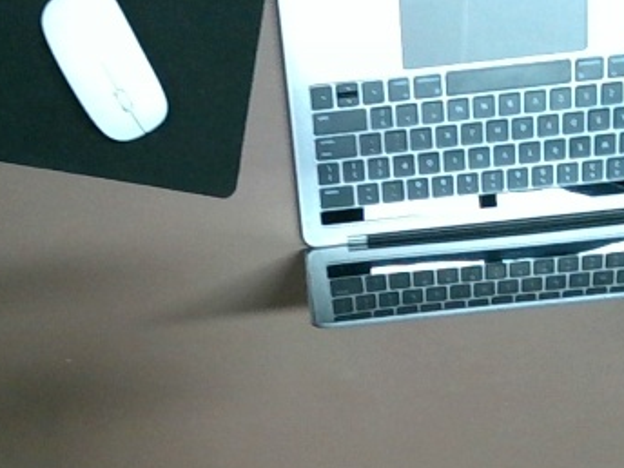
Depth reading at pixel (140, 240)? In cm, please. 54.4
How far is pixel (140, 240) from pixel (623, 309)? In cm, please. 38.8
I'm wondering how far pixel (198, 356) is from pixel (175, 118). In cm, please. 18.8
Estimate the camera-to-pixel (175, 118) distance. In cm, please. 52.9
